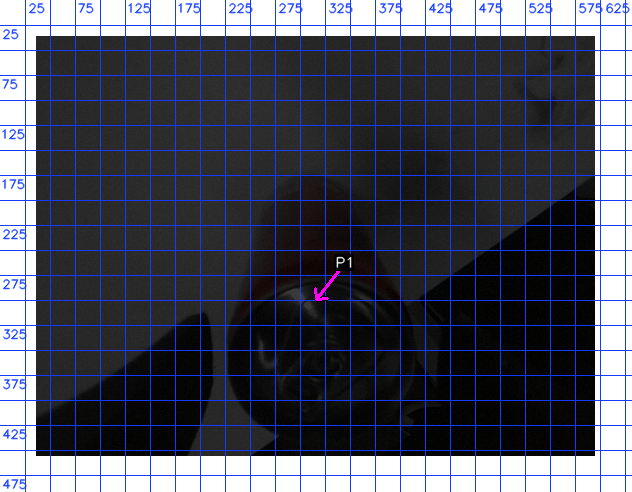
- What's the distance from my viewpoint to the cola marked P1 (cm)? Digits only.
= 11.8
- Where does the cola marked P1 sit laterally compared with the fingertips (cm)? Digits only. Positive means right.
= -0.3
